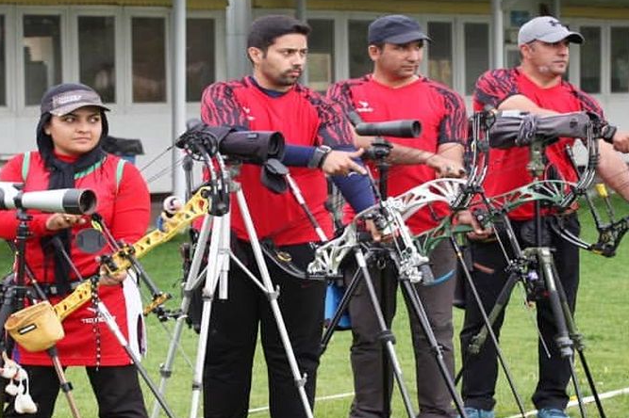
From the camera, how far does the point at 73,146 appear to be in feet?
21.6

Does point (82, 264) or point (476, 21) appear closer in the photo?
point (82, 264)

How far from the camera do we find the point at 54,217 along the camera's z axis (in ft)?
20.8

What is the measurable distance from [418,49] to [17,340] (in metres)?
2.68

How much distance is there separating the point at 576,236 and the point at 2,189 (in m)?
3.27

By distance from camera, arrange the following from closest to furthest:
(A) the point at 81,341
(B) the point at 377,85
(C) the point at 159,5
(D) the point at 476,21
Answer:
(A) the point at 81,341 < (B) the point at 377,85 < (C) the point at 159,5 < (D) the point at 476,21

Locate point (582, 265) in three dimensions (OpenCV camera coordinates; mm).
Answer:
(2377, 499, 15861)

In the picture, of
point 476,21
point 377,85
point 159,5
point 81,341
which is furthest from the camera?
point 476,21

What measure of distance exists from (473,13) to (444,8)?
0.81 m

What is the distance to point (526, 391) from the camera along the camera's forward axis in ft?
31.7

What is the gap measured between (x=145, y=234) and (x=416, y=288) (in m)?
1.97

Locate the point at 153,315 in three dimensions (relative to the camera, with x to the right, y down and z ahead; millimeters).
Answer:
(-1197, 795, 13106)

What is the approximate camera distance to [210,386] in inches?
295

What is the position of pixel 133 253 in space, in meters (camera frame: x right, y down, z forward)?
(-0.66, 0.16, 6.43)

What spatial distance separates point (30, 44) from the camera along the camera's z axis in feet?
69.7

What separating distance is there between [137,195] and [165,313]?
855 mm

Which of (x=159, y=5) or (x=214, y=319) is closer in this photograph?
(x=214, y=319)

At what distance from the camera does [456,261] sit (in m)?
8.51

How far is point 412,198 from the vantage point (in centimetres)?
777

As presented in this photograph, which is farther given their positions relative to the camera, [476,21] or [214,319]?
[476,21]

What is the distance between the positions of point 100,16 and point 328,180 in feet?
46.5

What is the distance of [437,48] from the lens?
85.6ft

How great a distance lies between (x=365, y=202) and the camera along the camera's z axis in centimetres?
751
